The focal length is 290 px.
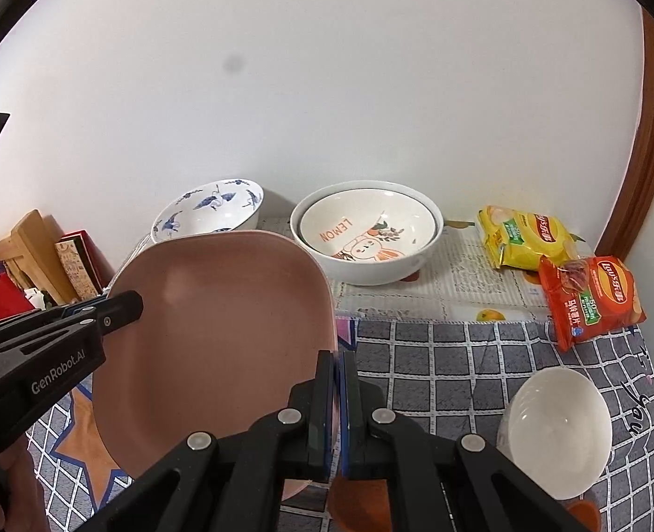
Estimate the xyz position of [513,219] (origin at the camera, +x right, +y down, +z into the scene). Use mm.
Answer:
(269, -71, 351)

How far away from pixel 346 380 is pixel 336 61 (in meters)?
0.395

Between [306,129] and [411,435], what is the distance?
422 mm

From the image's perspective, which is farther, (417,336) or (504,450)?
(417,336)

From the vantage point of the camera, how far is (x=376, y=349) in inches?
11.43

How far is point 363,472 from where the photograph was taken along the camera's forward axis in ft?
0.199

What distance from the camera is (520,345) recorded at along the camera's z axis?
0.865ft

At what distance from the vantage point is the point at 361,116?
1.237 ft

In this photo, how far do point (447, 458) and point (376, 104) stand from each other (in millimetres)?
414

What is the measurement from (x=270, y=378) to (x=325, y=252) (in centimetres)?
25.4

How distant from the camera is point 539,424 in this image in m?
0.182

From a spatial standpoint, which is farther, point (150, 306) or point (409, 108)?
point (409, 108)

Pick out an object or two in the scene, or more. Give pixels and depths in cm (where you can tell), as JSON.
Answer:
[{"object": "small orange bowl", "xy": [363, 510], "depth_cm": 16.8}, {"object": "white bowl", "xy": [559, 431], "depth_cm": 17.0}, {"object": "yellow snack bag", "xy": [524, 237], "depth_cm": 33.4}, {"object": "blue-and-white bowl", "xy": [209, 211], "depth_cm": 46.6}, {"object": "red chip bag", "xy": [589, 300]}, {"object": "pink square plate", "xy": [218, 342], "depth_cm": 16.6}]

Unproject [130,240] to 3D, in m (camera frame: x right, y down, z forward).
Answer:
(-0.479, -0.069, 0.584)

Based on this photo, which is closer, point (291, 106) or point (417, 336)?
point (417, 336)

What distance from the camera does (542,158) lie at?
0.356 meters

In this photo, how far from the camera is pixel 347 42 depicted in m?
0.302

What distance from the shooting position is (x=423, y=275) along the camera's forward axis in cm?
36.7
